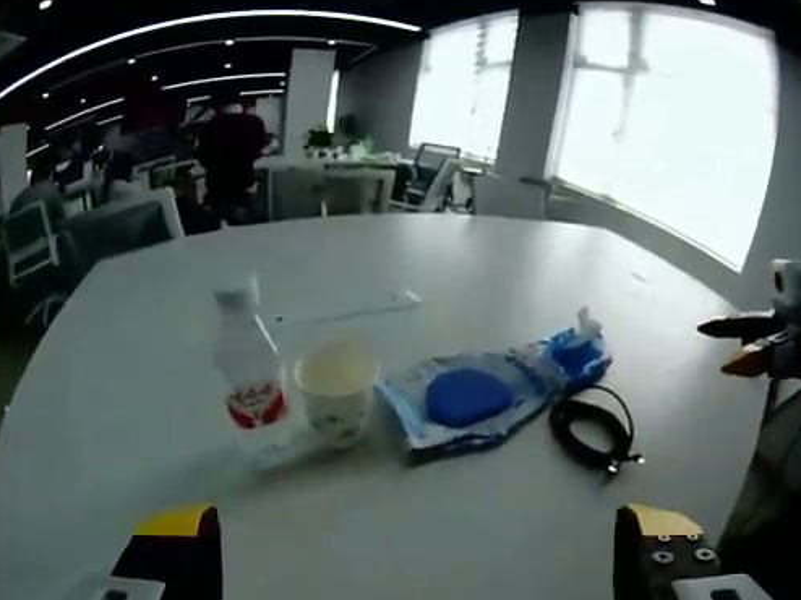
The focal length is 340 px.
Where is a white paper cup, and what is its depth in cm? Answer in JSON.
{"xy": [338, 375], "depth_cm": 28.5}
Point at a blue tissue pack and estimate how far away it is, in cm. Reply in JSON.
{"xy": [462, 401], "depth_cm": 35.6}
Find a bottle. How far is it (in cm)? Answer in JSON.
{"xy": [247, 359], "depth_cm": 21.1}
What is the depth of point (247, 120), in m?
1.97
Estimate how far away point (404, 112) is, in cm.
391.8
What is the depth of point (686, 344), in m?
0.54
